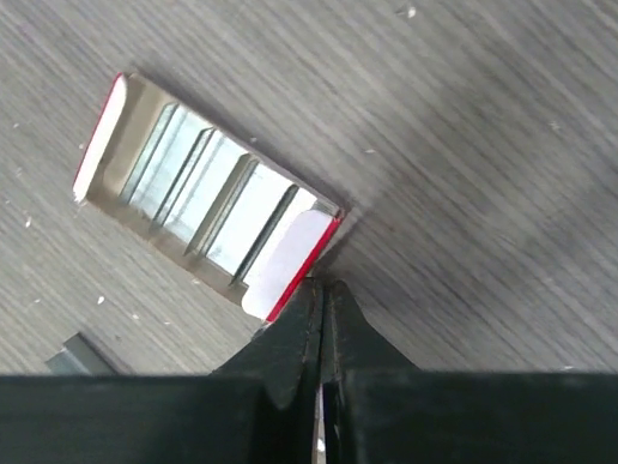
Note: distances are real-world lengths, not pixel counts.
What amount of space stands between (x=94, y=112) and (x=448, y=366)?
0.128 m

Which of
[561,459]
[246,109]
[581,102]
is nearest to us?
[561,459]

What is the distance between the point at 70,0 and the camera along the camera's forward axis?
0.483 feet

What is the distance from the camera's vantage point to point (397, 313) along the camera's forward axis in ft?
0.483

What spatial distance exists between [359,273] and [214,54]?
72mm

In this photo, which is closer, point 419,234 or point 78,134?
point 419,234

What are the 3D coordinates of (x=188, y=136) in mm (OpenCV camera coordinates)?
(-34, -27, 149)

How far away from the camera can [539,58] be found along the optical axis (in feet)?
0.390

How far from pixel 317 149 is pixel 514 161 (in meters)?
0.051

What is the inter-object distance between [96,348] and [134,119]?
81 millimetres

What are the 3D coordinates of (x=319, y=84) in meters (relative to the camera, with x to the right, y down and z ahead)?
(0.003, -0.038, 0.135)

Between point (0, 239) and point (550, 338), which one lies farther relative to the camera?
point (0, 239)

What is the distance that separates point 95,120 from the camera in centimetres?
15.6

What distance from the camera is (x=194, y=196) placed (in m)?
0.154

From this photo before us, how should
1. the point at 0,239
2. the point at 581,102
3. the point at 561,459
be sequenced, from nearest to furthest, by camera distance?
the point at 561,459 → the point at 581,102 → the point at 0,239

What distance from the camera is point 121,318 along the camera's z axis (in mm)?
175

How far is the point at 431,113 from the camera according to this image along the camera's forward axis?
129 mm

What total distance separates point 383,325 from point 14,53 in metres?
0.136

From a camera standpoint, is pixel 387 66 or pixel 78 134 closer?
pixel 387 66

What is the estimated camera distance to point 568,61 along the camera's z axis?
117mm

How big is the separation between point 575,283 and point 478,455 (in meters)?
0.117

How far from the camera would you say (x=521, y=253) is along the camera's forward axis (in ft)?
0.437

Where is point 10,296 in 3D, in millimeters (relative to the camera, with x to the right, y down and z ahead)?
(-104, 23, 185)
